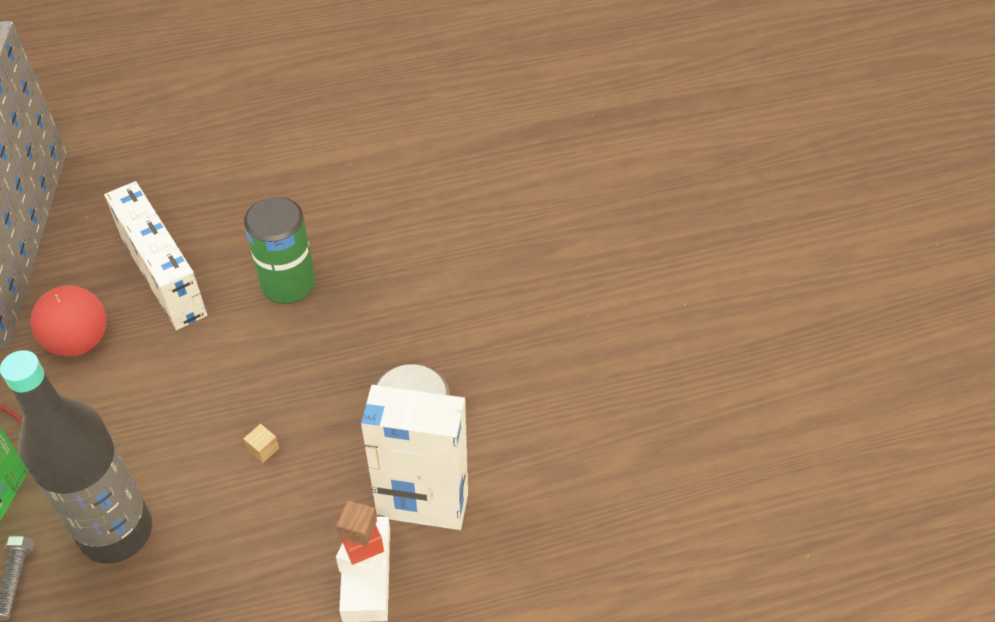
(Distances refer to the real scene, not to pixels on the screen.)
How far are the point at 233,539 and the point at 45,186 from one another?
21.67 inches

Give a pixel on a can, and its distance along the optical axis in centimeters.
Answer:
(280, 249), 127.8 centimeters

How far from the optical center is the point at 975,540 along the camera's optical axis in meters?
1.181

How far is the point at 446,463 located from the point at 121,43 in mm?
913

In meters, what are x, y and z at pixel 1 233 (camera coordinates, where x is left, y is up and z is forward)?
(0.563, 0.088, 1.300)

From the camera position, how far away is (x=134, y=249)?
52.23 inches

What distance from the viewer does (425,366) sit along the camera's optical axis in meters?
1.266

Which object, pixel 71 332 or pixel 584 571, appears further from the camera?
pixel 71 332

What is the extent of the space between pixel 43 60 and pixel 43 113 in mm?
230

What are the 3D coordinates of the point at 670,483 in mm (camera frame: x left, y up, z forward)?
(-184, -184, 1219)

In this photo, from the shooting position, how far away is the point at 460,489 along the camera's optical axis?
112.8 cm

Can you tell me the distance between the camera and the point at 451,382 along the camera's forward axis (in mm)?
1295

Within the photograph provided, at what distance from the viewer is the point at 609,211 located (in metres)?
1.450

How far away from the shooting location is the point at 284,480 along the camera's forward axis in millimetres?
1219

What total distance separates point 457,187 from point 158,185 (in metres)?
0.384

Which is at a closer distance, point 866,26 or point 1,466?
point 1,466

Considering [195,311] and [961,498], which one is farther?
[195,311]

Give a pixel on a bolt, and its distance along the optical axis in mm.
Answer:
[12,571], 1135 mm

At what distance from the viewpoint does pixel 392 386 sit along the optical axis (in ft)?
4.097
